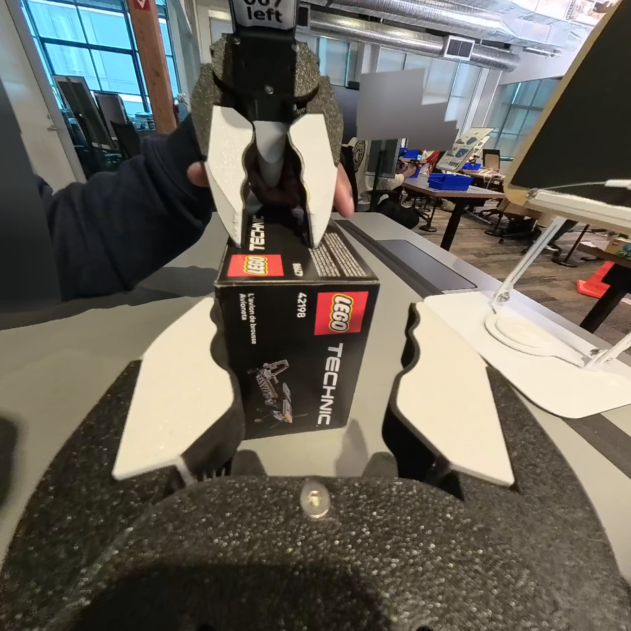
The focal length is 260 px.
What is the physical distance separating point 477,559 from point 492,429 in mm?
33

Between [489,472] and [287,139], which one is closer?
[489,472]

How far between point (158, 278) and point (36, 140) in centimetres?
383.7

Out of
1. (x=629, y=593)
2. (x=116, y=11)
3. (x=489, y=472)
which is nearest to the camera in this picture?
(x=489, y=472)

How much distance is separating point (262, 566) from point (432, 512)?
0.031 m

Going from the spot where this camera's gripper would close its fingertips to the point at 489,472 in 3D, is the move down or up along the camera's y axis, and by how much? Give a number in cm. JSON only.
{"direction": "down", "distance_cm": 4.4}

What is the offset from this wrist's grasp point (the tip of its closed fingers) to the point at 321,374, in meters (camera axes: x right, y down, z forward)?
(0.005, 0.049, 0.038)

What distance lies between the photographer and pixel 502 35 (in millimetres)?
4371

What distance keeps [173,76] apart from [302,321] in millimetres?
5886

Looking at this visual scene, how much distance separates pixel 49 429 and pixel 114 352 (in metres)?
0.089

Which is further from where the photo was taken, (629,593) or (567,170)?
(567,170)

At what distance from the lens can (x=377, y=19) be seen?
483.8 cm

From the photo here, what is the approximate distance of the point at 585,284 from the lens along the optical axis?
2463 millimetres

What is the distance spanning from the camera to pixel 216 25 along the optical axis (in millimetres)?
4749

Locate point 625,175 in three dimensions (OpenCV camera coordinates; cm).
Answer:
(32.5, -14.6, 27.8)

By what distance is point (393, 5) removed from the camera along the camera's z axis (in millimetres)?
3860

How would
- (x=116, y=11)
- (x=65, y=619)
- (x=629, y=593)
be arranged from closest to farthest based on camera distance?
1. (x=65, y=619)
2. (x=629, y=593)
3. (x=116, y=11)

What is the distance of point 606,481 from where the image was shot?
0.205m

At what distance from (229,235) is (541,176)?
422 millimetres

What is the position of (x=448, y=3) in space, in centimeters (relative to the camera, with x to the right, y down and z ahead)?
(196.8, -463.0, 392.8)

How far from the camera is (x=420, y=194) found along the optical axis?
332.9 centimetres

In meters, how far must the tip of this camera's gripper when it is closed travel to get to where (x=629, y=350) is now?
2.638

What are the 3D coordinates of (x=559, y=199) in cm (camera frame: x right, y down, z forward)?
(29.2, -13.9, 31.7)

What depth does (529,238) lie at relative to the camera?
367.5 centimetres

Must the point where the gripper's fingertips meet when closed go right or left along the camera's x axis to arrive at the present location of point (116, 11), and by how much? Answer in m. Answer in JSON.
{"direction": "left", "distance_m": 3.015}

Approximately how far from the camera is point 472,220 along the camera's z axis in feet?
14.920
